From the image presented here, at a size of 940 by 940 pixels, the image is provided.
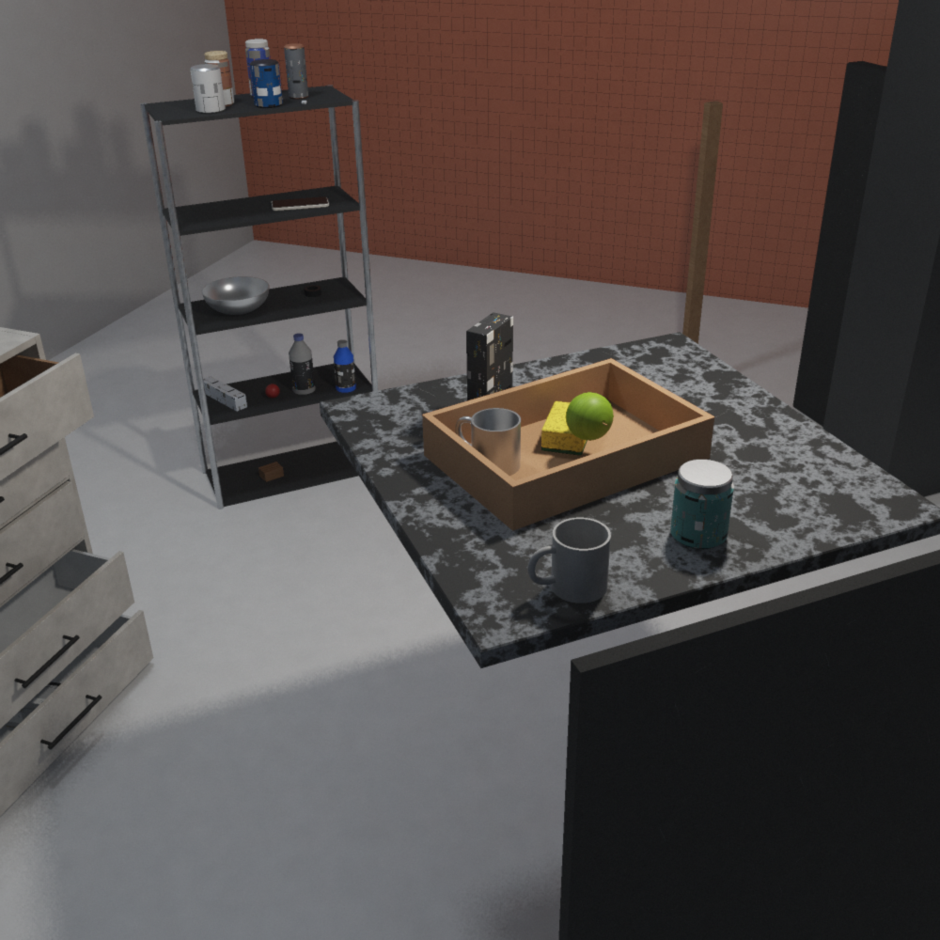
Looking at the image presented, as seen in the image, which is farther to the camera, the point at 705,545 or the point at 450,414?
the point at 450,414

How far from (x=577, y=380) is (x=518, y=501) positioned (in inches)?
15.01

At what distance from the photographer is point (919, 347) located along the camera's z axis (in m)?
2.92

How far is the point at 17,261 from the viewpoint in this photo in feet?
12.98

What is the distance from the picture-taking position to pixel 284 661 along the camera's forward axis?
2.64 m

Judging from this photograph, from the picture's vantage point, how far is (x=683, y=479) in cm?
144.9

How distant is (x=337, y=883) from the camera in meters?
2.08

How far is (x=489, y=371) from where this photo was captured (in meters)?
1.74

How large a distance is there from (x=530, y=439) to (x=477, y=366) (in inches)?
5.93

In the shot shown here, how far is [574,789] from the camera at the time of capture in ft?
3.52

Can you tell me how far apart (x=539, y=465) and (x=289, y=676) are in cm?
118.0

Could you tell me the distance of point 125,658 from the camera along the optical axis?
2525 millimetres

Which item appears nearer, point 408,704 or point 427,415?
point 427,415

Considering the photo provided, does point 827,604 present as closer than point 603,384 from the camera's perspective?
Yes

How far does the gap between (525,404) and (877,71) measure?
1977 mm

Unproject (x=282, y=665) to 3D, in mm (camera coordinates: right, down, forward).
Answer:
(-465, 484, 2630)

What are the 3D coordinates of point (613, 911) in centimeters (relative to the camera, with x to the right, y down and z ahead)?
(16.3, 50.2, 120.7)
